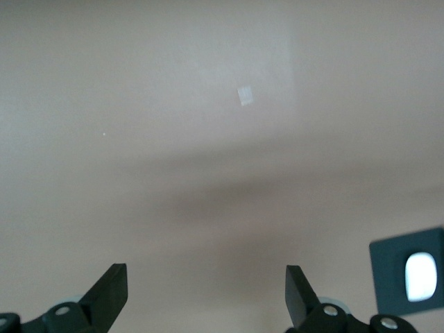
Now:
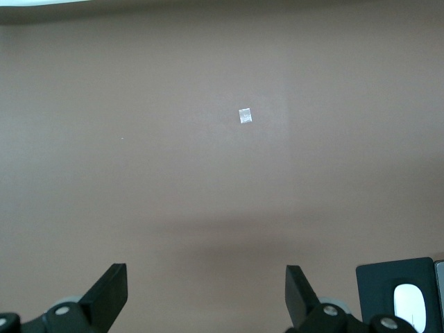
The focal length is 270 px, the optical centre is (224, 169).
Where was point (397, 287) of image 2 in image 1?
[410, 257]
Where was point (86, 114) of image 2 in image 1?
[55, 110]
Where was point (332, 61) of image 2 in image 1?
[344, 20]
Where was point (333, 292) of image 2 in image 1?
[347, 269]
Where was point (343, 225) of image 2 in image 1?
[357, 204]
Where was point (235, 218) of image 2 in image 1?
[243, 209]
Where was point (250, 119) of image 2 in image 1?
[251, 99]
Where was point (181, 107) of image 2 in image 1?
[169, 92]
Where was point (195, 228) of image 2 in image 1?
[202, 224]
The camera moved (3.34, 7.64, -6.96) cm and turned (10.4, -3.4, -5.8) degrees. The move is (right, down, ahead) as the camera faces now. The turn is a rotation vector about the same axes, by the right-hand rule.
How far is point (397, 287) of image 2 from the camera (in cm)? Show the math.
In image 1: (410, 257)
Lens distortion: small
Without the rotation = (410, 257) rotated by (-10.4, 3.4, 5.8) degrees = (439, 344)
Shift in y = 344 - 287 = 57 px
Pixels from centre = 344 - 169 = 175 px
Depth = (focal length * move down - pixels from centre * move ahead) / shift = (270 * 7.64 - 175 * (-6.96)) / 57 = (2062.8 - (-1218)) / 57 = 3280.8 / 57 = 57.6 cm
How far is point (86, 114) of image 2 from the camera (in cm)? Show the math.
In image 1: (55, 110)
Lens distortion: small
Without the rotation = (55, 110) rotated by (-10.4, 3.4, 5.8) degrees = (85, 146)
Shift in y = 146 - 114 = 32 px
Pixels from centre = 146 - 169 = -23 px
Depth = (focal length * move down - pixels from centre * move ahead) / shift = (270 * 7.64 - (-23) * (-6.96)) / 32 = (2062.8 - 160.08) / 32 = 1902.72 / 32 = 59.5 cm
